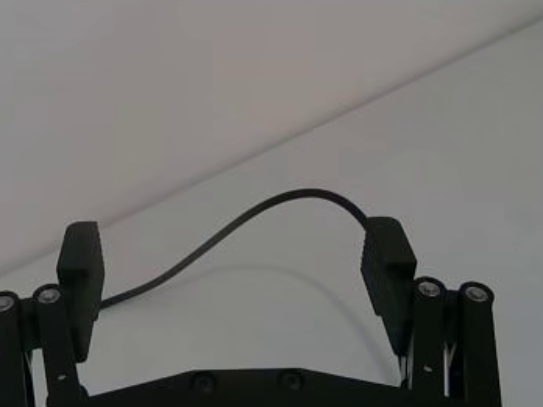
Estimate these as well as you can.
The image puts point (209, 205) at a depth of 44.8 cm.
Point (395, 63) and point (164, 315) differ in depth, and the closer of them is point (164, 315).
For point (326, 66) versus point (264, 356), the deeper object is point (326, 66).
The range from the camera to point (191, 102) is 44.1 cm.
A string stretched from point (203, 395) to point (264, 356) would measure 21.1 cm.
